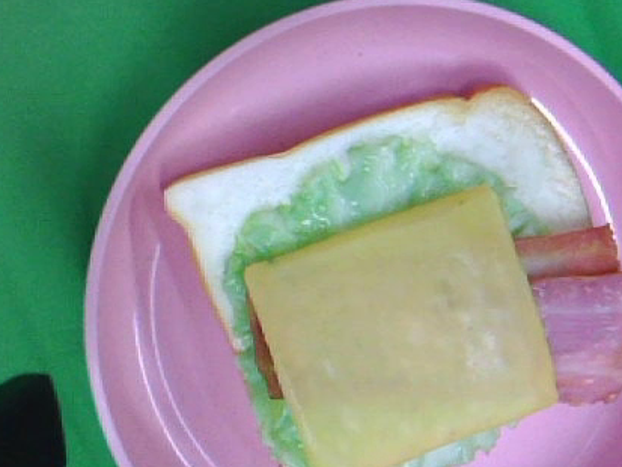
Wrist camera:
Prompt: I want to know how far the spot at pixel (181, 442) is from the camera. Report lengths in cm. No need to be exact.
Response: 25 cm

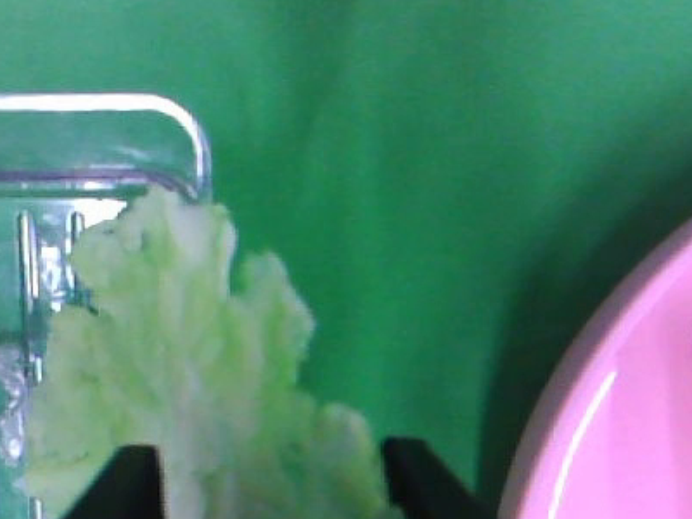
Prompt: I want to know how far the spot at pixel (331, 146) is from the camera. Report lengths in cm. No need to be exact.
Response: 18 cm

